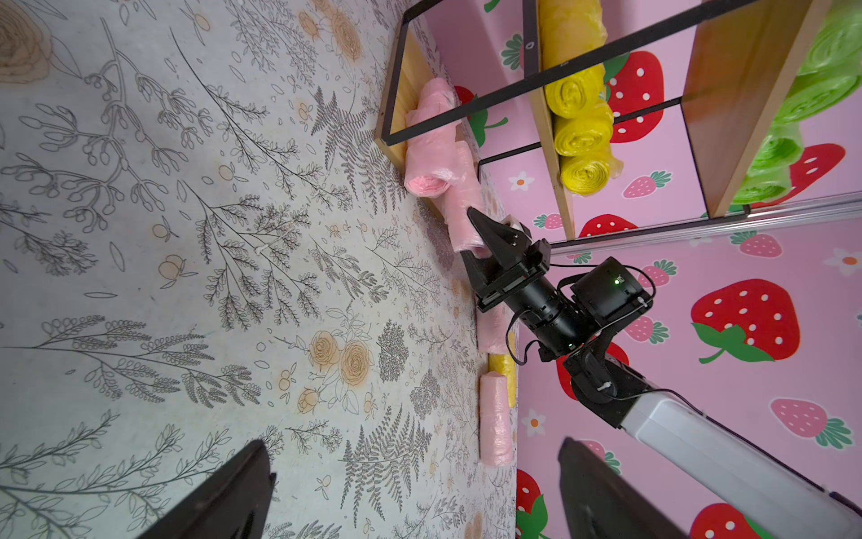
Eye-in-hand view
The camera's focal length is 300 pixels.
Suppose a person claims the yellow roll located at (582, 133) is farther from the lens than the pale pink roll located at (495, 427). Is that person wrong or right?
Wrong.
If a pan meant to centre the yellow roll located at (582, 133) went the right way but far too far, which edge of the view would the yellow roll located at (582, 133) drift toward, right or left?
Left.
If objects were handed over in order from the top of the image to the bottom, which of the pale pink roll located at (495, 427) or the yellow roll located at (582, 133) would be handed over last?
The pale pink roll.
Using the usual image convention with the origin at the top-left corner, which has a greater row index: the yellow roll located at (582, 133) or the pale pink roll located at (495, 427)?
The pale pink roll.
